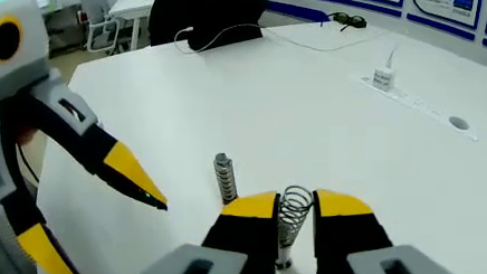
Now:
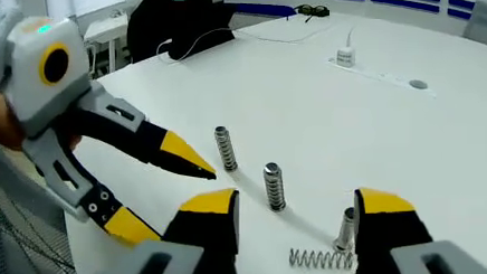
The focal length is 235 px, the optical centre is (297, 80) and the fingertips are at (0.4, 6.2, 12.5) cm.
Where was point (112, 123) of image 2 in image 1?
[60, 120]
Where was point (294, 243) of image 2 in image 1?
out of view
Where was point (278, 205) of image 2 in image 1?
[284, 262]
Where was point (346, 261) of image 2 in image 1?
out of view
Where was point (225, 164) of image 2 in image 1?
[223, 197]
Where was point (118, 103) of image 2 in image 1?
[73, 98]
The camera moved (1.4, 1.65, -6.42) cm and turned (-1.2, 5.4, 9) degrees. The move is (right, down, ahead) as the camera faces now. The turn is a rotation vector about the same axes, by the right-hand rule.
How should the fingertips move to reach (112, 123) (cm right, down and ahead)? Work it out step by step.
Match in image 1: (60, 120)
Lens distortion: too large to triangulate
Depth ≈ 13.4 cm
Right of the camera ≈ -13.9 cm
Down from the camera ≈ 3.2 cm
From the fingertips = (right, down, depth) - fingertips = (-13.9, 3.2, 13.4) - (0.4, 6.2, 12.5) = (-14.3, -3.0, 0.9) cm
Would closing now pinch that exact spot? no
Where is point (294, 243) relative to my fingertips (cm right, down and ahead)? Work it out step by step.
Match in image 1: out of view, so can't triangulate
Depth ≈ 17.1 cm
Right of the camera ≈ -0.3 cm
Down from the camera ≈ 14.2 cm
From the fingertips = (right, down, depth) - fingertips = (-0.3, 14.2, 17.1) - (0.4, 6.2, 12.5) = (-0.7, 8.0, 4.6) cm
Would closing now pinch that exact spot? no
